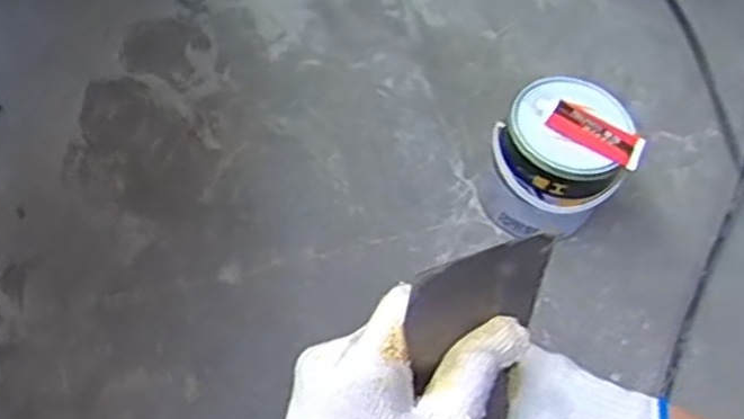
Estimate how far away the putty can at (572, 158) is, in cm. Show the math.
Opposite edges: (613, 95), (490, 220)
True size ~ 22.4 cm
Size in the image = sqrt((613 - 490)**2 + (220 - 95)**2) = 175 px
Focal length ~ 790 px
Depth = focal length * true size / size in the image = 790 * 22.4 / 175 = 101.1 cm
